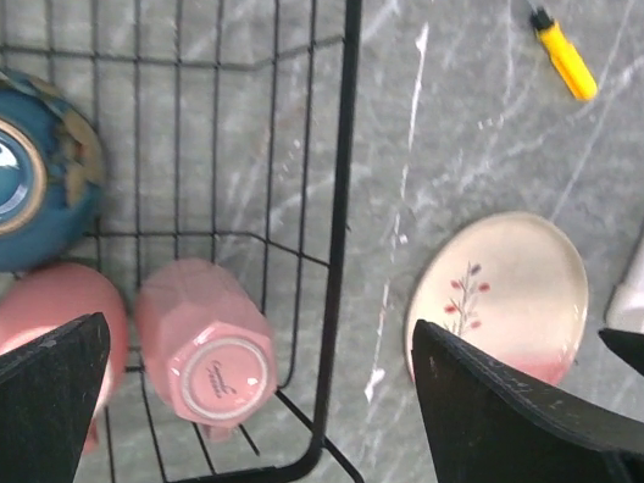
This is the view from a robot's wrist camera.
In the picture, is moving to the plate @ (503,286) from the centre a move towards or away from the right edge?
towards
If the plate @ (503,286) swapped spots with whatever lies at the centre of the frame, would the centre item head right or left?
right
